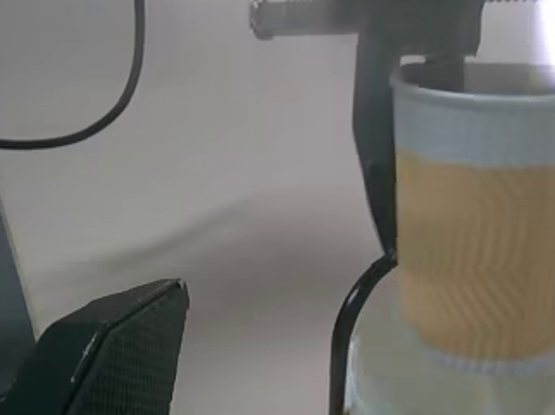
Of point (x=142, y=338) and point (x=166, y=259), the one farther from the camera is point (x=166, y=259).
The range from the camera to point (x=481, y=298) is 180 millimeters.
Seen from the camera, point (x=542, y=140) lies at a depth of 156 millimeters.
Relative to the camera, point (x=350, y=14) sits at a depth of 200 millimeters.
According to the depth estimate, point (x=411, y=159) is 175 millimeters from the camera.
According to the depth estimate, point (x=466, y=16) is 191 millimeters from the camera.
